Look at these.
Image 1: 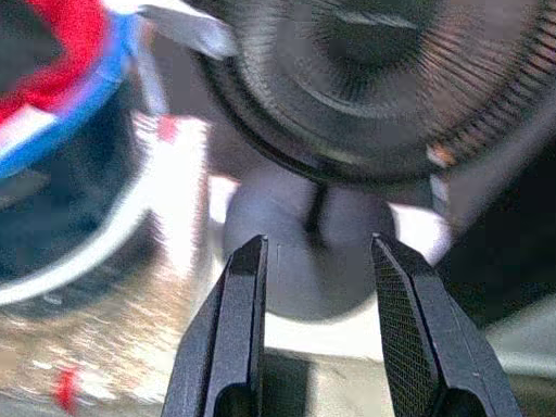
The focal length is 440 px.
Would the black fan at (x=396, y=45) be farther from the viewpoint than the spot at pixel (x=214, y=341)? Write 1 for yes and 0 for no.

1

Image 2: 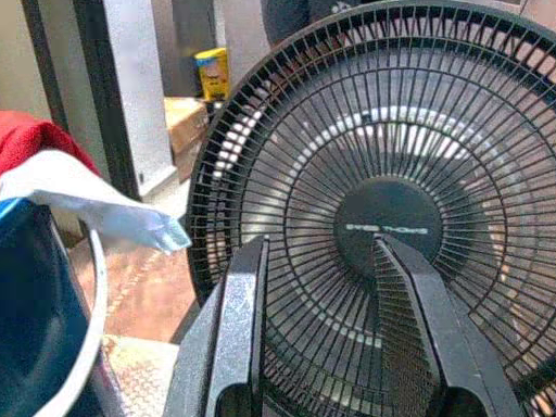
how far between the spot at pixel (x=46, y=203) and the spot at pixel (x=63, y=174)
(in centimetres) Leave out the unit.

2.7

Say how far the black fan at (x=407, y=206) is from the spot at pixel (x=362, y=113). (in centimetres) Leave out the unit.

7.5

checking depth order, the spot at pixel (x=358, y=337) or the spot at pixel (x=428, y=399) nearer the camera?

spot at pixel (x=428, y=399)

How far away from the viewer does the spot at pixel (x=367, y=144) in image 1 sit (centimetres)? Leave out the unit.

42.1

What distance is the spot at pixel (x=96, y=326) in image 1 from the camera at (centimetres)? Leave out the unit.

45.7

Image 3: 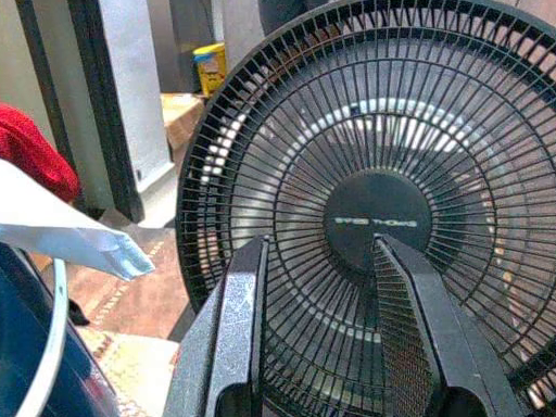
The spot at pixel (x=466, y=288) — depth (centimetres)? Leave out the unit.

31.1

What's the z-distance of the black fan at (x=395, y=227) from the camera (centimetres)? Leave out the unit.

31.4

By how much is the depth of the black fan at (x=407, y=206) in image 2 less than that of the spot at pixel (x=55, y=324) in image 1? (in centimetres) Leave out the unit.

14.5

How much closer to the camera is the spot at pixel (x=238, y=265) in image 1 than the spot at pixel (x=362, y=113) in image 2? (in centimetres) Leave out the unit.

22.5

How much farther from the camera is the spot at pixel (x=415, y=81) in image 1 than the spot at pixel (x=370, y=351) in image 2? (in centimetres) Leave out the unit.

6.3

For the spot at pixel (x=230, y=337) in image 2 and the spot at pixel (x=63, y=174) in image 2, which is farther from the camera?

spot at pixel (x=63, y=174) in image 2

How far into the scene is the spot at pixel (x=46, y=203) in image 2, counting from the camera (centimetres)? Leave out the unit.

24.8

